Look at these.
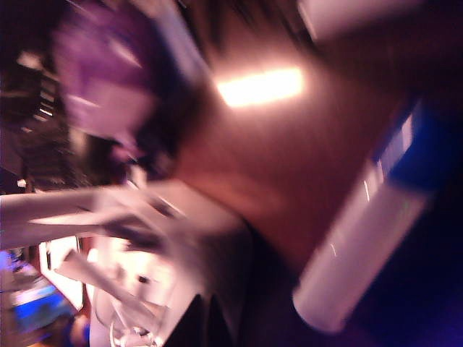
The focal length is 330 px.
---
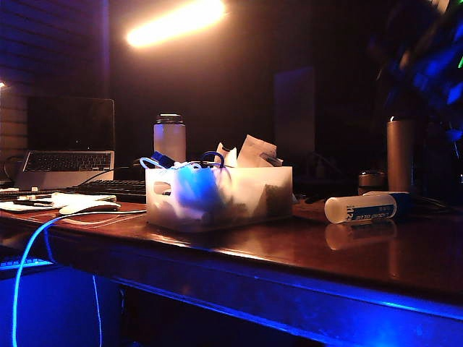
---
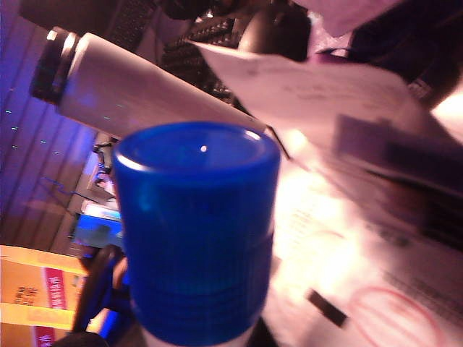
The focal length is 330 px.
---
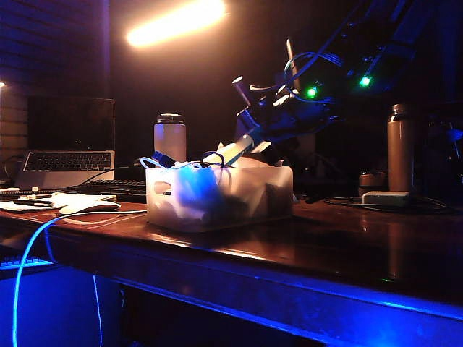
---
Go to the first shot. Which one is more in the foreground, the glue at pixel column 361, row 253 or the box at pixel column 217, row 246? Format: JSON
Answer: {"estimate": "glue"}
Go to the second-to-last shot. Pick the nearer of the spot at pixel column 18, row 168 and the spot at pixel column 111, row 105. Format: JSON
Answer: {"estimate": "spot at pixel column 111, row 105"}
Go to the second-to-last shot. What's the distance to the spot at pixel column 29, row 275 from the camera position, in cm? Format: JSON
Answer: {"estimate_cm": 108.7}
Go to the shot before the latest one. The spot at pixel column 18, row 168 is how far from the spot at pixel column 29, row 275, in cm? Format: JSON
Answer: {"estimate_cm": 39.5}
